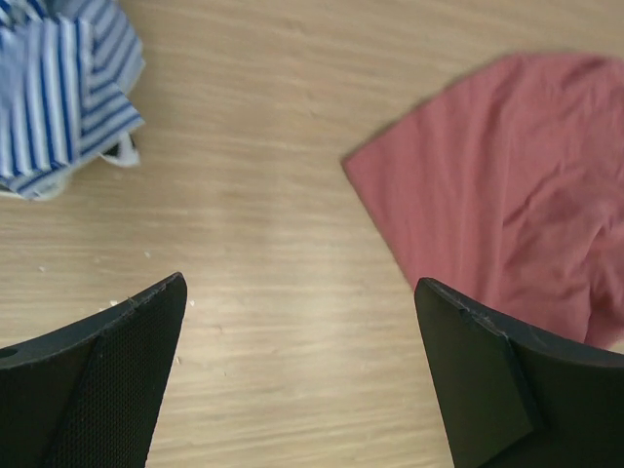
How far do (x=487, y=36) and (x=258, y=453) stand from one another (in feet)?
1.744

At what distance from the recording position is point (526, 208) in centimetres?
48.6

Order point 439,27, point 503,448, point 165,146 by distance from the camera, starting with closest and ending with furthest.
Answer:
point 503,448
point 165,146
point 439,27

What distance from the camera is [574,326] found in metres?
0.506

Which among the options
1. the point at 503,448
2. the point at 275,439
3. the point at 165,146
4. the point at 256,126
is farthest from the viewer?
the point at 275,439

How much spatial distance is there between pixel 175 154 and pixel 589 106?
53.5 cm

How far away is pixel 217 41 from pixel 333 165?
0.159 meters

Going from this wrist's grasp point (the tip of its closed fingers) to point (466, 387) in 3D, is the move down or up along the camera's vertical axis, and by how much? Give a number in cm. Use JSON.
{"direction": "down", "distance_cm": 2.3}

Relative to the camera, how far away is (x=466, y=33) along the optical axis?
0.437 metres

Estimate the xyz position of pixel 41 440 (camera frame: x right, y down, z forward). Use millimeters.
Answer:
(-48, 36, 67)

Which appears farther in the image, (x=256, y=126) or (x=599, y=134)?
(x=599, y=134)

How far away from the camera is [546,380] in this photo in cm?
6.9

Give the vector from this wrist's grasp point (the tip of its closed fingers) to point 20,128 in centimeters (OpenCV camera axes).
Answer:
(-16.5, -8.0, 6.9)

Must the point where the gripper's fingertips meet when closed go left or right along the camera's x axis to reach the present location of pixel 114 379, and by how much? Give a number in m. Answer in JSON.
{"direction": "left", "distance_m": 0.044}

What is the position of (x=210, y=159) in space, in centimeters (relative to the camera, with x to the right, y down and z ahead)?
(-9.5, -7.1, 35.4)

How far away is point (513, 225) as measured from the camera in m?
0.481

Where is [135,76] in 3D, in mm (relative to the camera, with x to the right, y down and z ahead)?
(-136, -122, 291)

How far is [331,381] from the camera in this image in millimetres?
411

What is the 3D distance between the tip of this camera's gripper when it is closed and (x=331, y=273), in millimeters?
254

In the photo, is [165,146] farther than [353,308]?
No

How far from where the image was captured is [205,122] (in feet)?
1.149

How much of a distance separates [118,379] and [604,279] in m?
0.626

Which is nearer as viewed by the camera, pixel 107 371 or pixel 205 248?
pixel 107 371

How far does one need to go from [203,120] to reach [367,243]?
0.205 m

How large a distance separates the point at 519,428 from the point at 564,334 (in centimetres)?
52.4

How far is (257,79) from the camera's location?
36.3 cm

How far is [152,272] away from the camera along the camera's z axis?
34.4cm
